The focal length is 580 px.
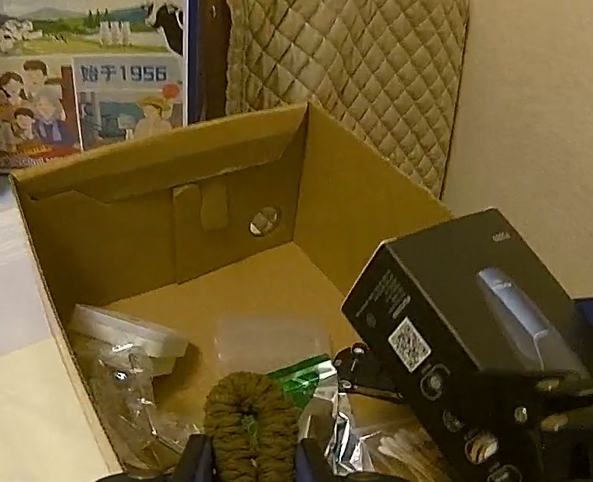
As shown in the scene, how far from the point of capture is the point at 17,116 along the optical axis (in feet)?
1.617

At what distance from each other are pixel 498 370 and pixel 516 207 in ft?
2.382

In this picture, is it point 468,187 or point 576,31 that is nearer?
point 576,31

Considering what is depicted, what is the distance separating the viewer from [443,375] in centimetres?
20.1

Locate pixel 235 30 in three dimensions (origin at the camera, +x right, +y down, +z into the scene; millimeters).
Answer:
(-61, -223, 585)

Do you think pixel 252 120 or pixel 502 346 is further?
pixel 252 120

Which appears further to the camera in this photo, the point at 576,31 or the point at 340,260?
the point at 576,31

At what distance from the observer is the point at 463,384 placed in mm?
193

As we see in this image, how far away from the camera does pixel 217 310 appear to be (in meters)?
0.424

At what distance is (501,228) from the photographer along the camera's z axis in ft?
0.809

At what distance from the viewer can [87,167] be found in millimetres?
339

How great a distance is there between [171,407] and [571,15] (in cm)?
68.1

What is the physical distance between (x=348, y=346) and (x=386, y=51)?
1.541 ft

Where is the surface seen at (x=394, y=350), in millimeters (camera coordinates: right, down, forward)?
(38, 41, 217)

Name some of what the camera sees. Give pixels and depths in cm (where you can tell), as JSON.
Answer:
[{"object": "brown braided hair ring", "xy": [251, 464]}, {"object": "open cardboard box", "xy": [163, 196], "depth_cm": 38.4}, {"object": "shaver box", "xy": [460, 320], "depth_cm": 20.2}, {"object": "green packet", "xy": [313, 371], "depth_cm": 34.1}]

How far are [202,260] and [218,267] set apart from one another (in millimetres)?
19

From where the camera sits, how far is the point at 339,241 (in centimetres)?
43.2

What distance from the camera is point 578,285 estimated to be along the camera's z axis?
0.789m
